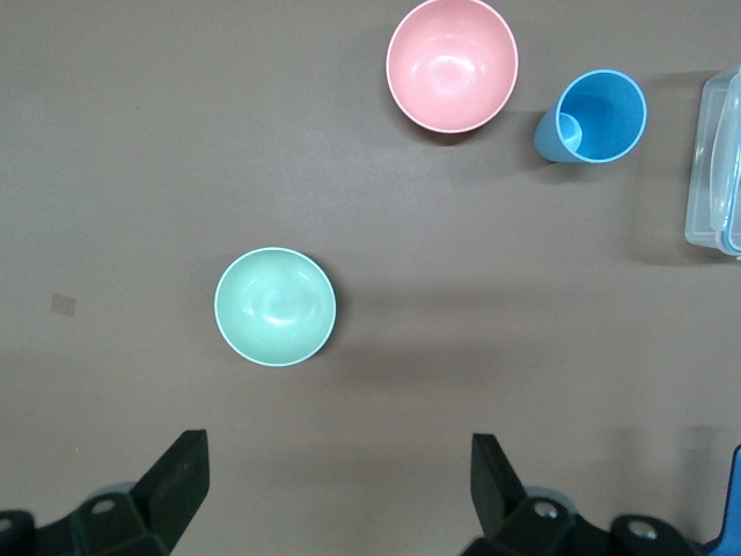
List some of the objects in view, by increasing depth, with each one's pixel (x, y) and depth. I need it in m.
- blue plastic cup: [599, 117]; 0.468 m
- clear plastic container: [713, 216]; 0.471 m
- pink bowl: [452, 65]; 0.491 m
- mint green bowl: [274, 306]; 0.545 m

